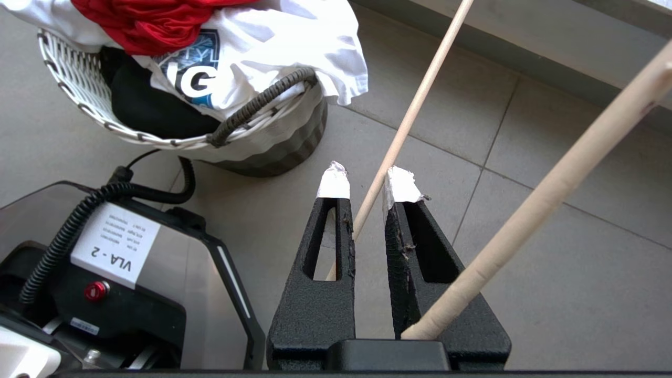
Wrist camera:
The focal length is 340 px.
more remote of point (100, 216) and point (384, 106) ... point (384, 106)
depth margin point (289, 229) over point (80, 43) ... 0.273m
range point (384, 106) to point (100, 216) ... 0.561m
range to point (62, 83) ... 0.414m
farther item, point (581, 92) vs point (180, 217) ... point (581, 92)
est. distance point (581, 92) to point (180, 217) ... 0.851m
